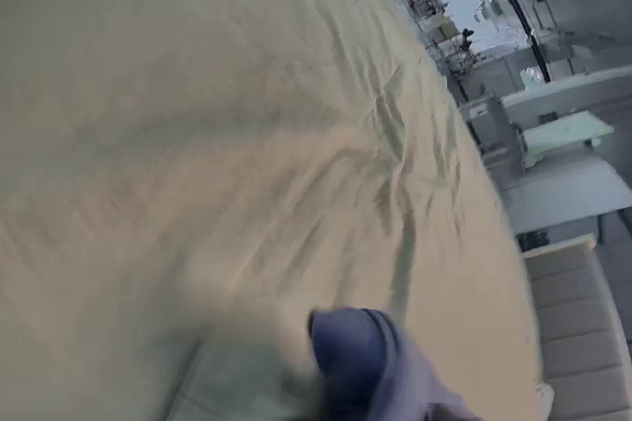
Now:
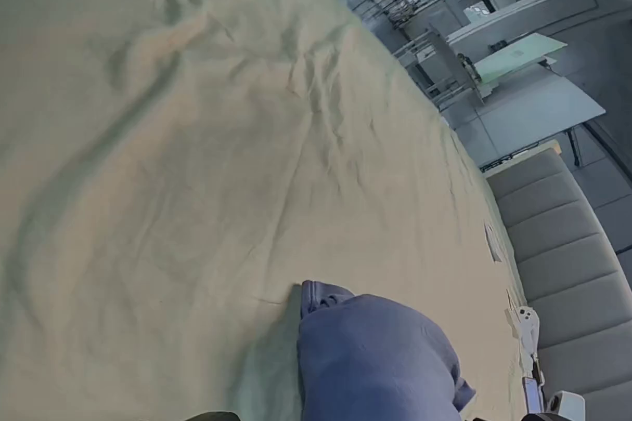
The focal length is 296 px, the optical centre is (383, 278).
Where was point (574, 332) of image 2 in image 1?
[578, 412]
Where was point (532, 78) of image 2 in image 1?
[575, 157]
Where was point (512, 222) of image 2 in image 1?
[541, 305]
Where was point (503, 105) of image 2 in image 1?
[543, 178]
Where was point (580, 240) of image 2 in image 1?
[596, 333]
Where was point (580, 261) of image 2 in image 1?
[594, 351]
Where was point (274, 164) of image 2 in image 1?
[441, 290]
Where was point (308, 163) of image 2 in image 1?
[452, 285]
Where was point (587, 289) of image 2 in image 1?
[596, 377]
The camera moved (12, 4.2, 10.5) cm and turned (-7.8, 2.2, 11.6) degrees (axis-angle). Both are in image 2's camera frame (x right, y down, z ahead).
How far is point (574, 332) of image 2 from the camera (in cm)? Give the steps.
In image 1: (578, 412)
Lens distortion: too large to triangulate
Depth by eye ≈ 75.7 cm
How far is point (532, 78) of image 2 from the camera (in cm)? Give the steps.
In image 1: (575, 157)
Lens distortion: too large to triangulate
Depth by eye ≈ 294.3 cm
